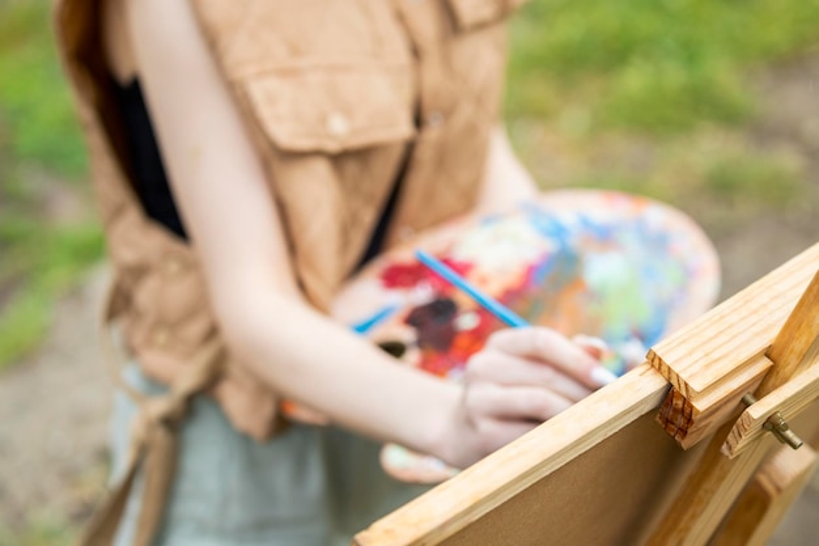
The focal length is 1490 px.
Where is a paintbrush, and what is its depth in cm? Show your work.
Position in the image: (512, 316)
Endpoints: (415, 255), (622, 365)
Apparent span = √((622 − 415)² + (365 − 255)²) = 234 px
Physical span ≈ 16.9 cm
Distance = focal length × physical span ÷ apparent span = 1490 × 16.9 ÷ 234 = 107.6 cm
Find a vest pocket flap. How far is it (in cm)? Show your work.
Position in the image: (332, 108)
Endpoints: (253, 106), (411, 108)
Apparent span = √((411 − 253)² + (108 − 106)²) = 158 px
Physical span ≈ 12.0 cm
Distance = focal length × physical span ÷ apparent span = 1490 × 12.0 ÷ 158 = 113.2 cm
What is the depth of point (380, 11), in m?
1.162
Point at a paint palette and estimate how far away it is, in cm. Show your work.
Position in the image: (538, 282)
Endpoints: (355, 329), (708, 242)
Apparent span = √((708 − 355)² + (329 − 242)²) = 364 px
Physical span ≈ 28.5 cm
Distance = focal length × physical span ÷ apparent span = 1490 × 28.5 ÷ 364 = 116.7 cm
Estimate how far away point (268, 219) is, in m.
1.094
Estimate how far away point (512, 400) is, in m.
0.931
